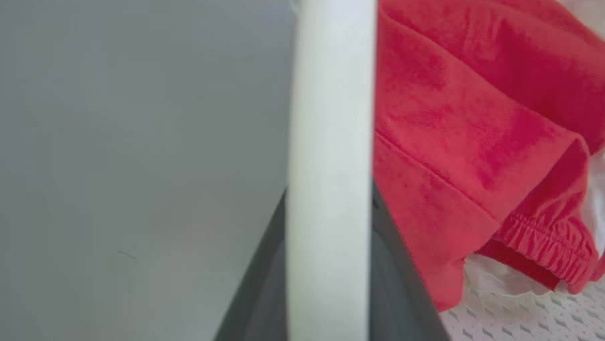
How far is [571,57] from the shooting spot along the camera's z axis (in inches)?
4.33

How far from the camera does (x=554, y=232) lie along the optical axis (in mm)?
132

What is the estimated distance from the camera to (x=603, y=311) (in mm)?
170

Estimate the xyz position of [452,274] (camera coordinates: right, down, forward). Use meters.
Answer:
(0.056, 0.039, 0.122)

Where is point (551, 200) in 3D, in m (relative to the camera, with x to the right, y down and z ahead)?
(0.097, 0.012, 0.122)

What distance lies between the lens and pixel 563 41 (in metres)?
0.110

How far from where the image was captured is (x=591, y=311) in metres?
0.171

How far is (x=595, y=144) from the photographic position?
126 millimetres

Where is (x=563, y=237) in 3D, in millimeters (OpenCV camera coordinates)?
(110, 29, 132)

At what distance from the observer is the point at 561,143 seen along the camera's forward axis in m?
0.109

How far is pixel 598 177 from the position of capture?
0.135 metres

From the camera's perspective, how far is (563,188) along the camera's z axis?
0.120 meters

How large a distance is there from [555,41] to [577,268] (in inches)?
3.81
